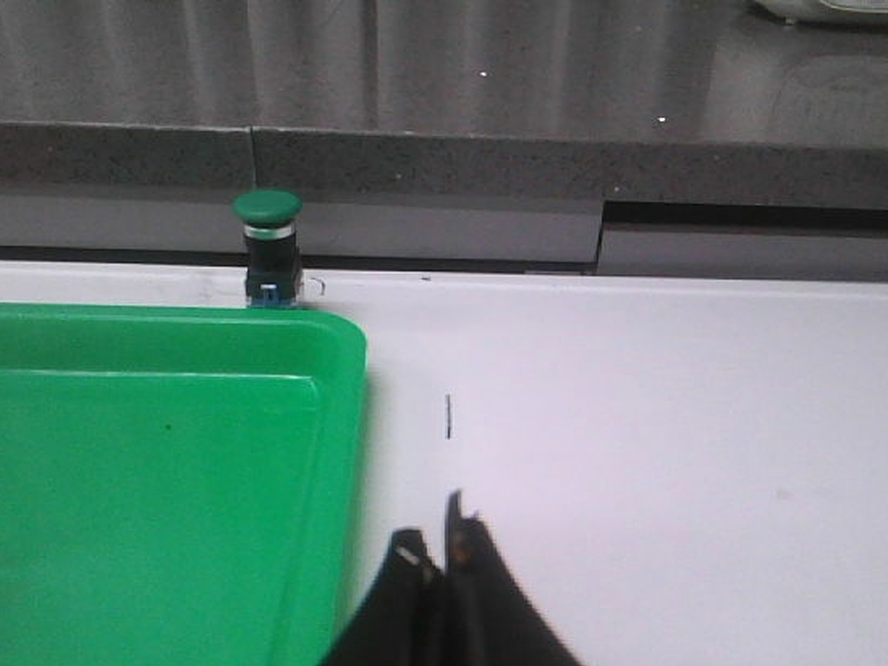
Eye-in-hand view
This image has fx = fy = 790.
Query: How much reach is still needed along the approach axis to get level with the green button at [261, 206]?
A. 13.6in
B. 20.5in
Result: A.
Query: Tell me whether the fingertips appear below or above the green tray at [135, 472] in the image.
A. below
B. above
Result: A.
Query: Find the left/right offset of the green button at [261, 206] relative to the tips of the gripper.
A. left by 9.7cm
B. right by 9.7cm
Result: A.
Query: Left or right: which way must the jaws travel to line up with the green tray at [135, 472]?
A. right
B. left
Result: B.
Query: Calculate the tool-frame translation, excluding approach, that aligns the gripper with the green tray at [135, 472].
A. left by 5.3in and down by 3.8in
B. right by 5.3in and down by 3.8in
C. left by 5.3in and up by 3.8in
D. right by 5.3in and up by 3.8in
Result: A.
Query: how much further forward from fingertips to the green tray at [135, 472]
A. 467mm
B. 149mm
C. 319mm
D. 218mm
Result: D.
